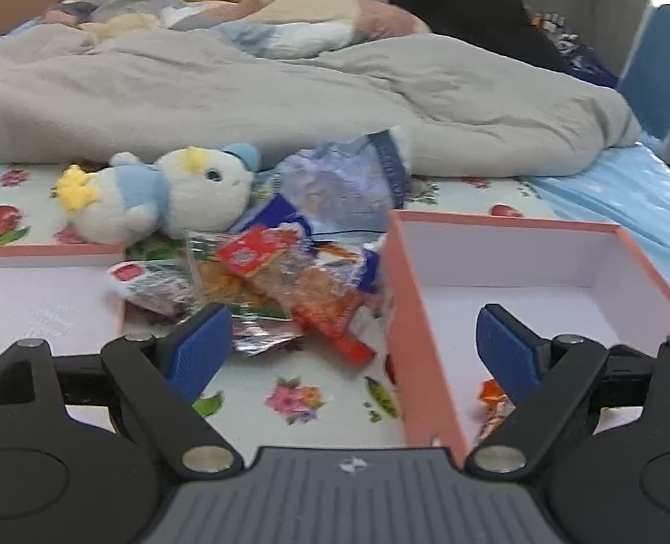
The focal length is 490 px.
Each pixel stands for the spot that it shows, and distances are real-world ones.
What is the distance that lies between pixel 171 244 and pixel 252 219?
4.36 inches

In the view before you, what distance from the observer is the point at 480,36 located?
3.913 ft

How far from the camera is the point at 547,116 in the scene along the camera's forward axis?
918 mm

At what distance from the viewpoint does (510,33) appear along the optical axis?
1.178m

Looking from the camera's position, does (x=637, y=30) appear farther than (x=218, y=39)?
Yes

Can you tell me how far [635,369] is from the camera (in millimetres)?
87

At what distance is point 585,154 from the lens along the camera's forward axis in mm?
918

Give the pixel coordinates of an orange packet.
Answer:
[489, 393]

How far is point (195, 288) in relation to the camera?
0.515m

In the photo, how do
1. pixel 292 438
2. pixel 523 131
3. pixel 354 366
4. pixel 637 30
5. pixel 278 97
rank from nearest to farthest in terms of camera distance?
pixel 292 438 → pixel 354 366 → pixel 278 97 → pixel 523 131 → pixel 637 30

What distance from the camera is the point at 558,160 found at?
0.877m

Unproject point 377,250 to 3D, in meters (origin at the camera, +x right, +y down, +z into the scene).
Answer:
(0.052, -0.027, 0.617)

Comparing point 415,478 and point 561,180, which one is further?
point 561,180

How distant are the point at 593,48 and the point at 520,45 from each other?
1145 mm

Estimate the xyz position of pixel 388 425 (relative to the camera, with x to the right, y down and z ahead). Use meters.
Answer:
(0.052, 0.156, 0.483)

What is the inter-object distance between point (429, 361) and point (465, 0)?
1.136m

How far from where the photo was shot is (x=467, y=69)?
3.242 ft

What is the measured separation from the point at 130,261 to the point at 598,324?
24.65 inches
